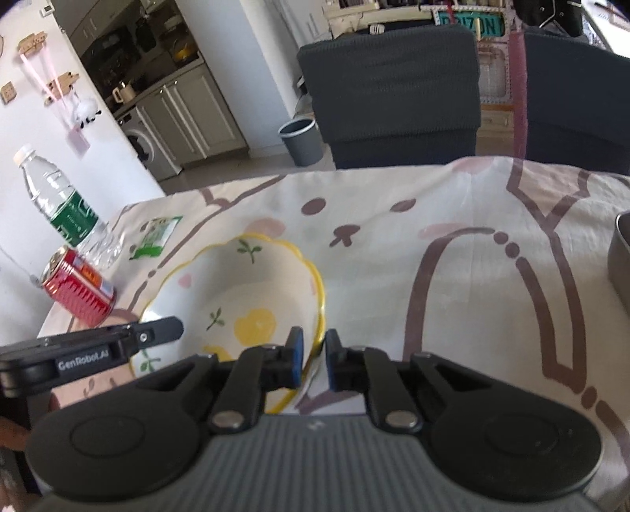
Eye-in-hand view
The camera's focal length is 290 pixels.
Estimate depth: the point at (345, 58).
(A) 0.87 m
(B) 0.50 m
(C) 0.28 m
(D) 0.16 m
B

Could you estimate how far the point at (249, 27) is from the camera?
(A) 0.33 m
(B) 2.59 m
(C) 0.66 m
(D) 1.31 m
D

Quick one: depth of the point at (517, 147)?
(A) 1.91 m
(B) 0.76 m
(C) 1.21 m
C

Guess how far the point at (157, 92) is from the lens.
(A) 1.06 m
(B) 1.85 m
B

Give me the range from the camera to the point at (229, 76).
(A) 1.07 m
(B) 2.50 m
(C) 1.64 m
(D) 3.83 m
C

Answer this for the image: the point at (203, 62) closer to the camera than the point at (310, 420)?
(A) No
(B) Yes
A

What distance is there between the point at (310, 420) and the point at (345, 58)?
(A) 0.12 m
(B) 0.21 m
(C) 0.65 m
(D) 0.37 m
C

